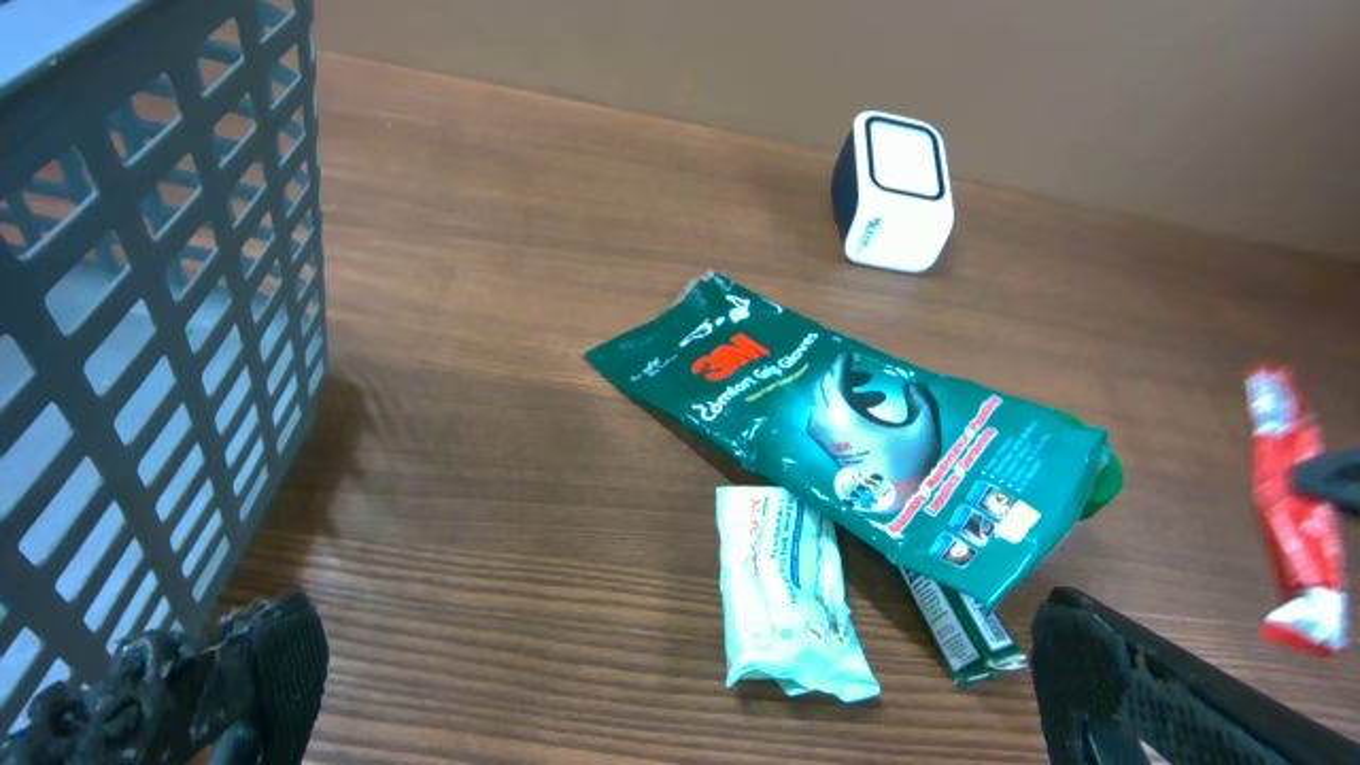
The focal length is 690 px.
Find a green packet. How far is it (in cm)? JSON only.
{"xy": [950, 470], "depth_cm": 36.6}
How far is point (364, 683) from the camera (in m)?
0.309
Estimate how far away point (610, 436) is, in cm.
42.9
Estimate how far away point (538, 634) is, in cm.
34.1
